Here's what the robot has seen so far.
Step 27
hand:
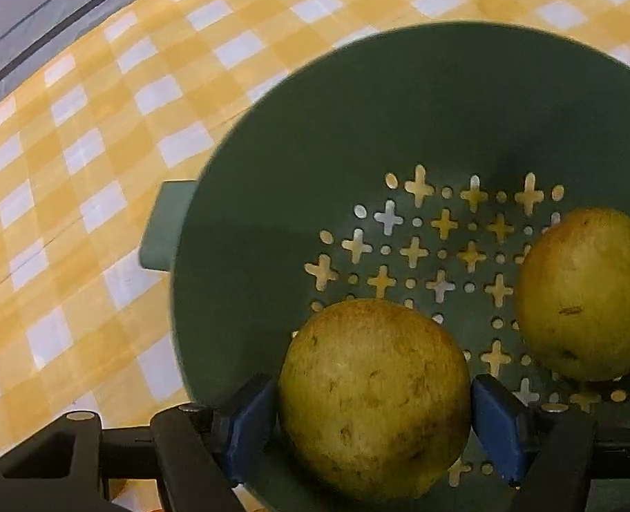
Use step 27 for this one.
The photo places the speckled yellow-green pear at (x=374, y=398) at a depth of 0.126 m.
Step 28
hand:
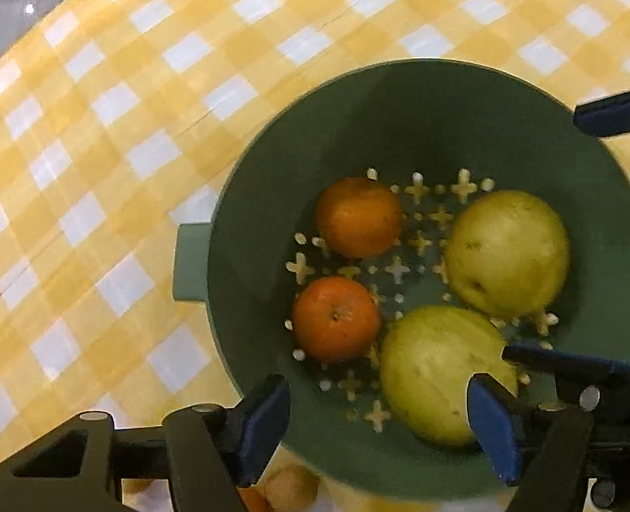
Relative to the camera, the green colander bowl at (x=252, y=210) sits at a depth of 0.235 m.
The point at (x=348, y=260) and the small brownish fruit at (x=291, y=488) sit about 0.126 m from each other.
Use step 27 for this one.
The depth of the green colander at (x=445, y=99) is 0.214 m.
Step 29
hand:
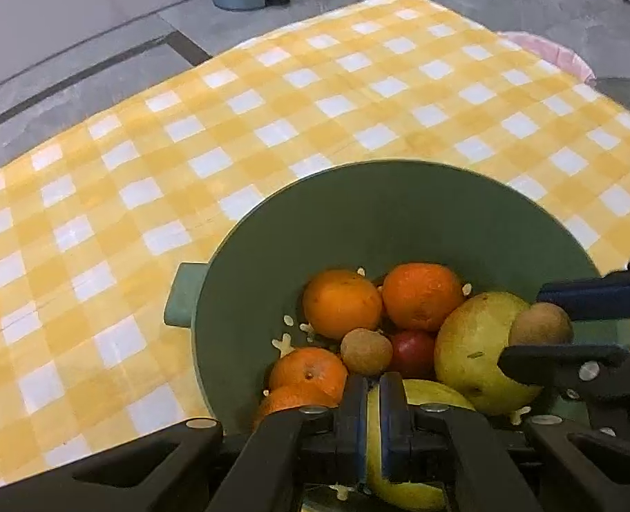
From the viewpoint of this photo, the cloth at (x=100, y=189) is 0.394 m away.
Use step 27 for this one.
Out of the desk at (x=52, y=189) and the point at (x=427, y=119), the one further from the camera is the desk at (x=52, y=189).
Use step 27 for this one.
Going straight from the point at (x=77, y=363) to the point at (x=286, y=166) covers 0.154 m.
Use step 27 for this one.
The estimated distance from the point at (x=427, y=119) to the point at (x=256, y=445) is 0.162 m.
